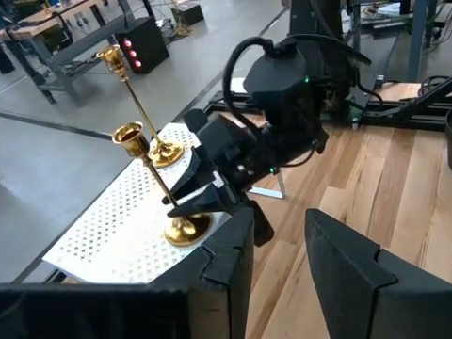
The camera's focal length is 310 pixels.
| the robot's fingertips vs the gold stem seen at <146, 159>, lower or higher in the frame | Lower |
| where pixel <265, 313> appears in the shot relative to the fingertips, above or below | Below |
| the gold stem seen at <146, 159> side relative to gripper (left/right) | Left |
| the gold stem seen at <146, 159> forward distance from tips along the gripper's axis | 23 centimeters |
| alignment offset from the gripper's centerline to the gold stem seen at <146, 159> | Left by 13 centimeters, down by 5 centimeters |
